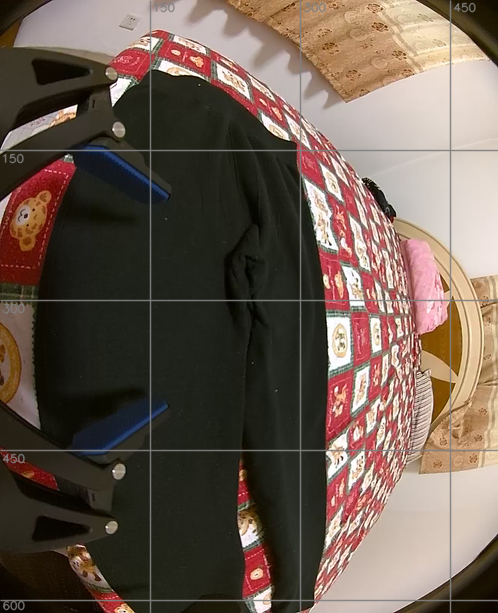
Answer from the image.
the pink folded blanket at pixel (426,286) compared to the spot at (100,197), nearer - The spot at (100,197)
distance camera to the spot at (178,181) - 0.166 m
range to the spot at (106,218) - 0.126 m
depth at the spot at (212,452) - 0.146 m
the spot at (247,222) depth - 0.213 m
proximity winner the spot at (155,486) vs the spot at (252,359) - The spot at (155,486)
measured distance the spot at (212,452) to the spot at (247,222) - 0.200 m
